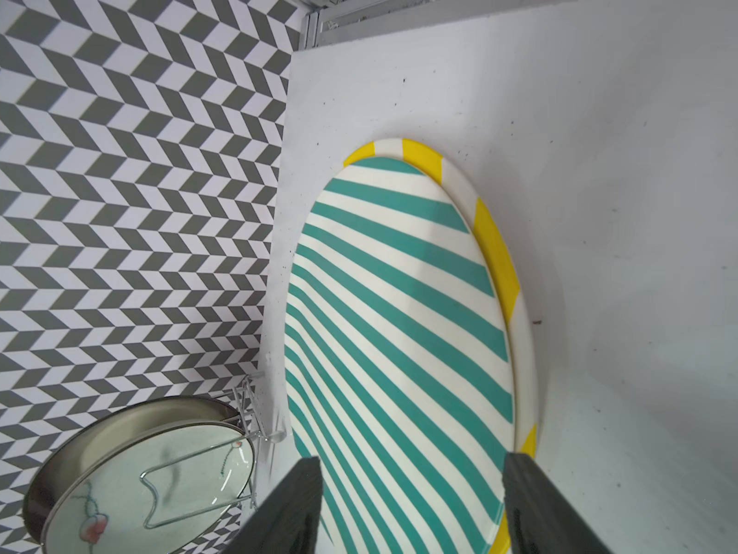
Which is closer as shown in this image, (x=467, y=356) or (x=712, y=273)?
(x=712, y=273)

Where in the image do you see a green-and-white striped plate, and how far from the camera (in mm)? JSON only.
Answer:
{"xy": [401, 311], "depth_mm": 166}

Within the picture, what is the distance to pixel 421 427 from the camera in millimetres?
154

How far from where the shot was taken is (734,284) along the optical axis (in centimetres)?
7.2

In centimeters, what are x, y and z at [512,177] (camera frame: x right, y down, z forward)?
(5.8, -3.7, 12.2)

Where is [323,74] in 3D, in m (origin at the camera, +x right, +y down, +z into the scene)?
(-0.038, -0.162, 0.271)

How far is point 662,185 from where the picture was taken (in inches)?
3.32

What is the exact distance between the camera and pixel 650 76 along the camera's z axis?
88 millimetres

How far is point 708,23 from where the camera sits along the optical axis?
7.8 centimetres

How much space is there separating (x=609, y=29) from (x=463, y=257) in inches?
3.27

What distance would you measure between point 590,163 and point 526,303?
0.05 metres

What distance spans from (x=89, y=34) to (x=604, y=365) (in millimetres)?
424

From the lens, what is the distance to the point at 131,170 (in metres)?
0.33

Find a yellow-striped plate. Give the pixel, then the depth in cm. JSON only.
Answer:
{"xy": [497, 259], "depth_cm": 12.0}

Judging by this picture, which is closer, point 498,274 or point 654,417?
point 654,417

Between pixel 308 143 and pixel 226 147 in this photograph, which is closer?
pixel 308 143

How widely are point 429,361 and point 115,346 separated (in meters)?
0.42

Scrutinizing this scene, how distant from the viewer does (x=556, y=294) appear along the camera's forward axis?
0.11 m

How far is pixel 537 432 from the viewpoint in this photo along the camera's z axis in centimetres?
11.1

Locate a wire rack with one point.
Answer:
(143, 474)
